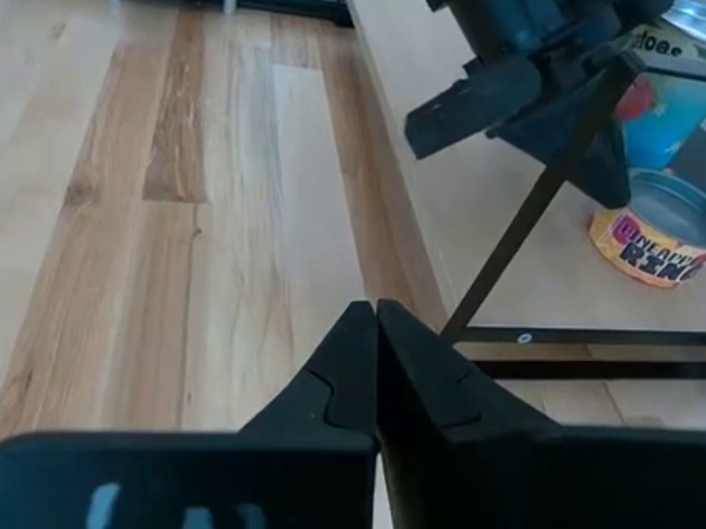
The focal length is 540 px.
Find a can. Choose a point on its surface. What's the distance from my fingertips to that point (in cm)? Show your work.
Where the fingertips would meet: at (366, 326), depth: about 10.9 cm
Can: at (660, 238), depth: about 27.8 cm
Ahead = object depth - fingertip depth = 27.8 - 10.9 = 16.9 cm
Right of the fingertips: about 17.1 cm
Down from the fingertips: about -1.7 cm
Straight-line distance = sqrt(ahead^2 + right^2 + down^2) = sqrt(16.9^2 + 17.1^2 + (-1.7)^2) = 24.1 cm
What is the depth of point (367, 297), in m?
0.31
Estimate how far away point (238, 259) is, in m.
0.31
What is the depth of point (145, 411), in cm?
23.7
